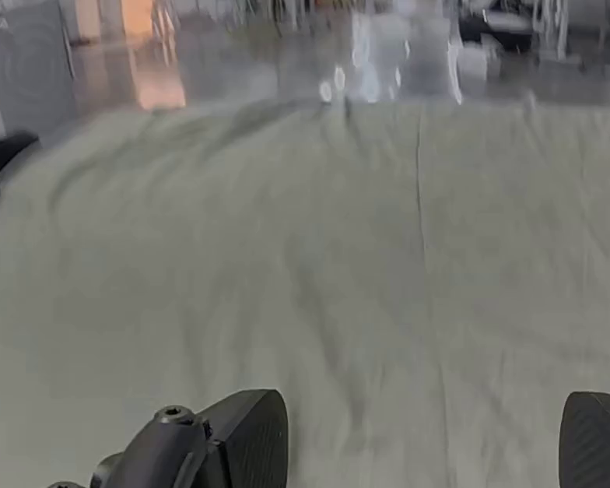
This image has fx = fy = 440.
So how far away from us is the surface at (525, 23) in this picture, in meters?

The depth is 3.360 meters.

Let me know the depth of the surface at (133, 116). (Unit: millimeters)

The camera is 1054 millimeters from the surface at (133, 116).

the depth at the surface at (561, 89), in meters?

The camera is 2.585 meters from the surface at (561, 89).

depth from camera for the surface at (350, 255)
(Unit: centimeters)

The depth is 50.0 centimeters.

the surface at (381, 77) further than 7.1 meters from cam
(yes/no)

No.

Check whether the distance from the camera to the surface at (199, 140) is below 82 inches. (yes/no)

Yes.

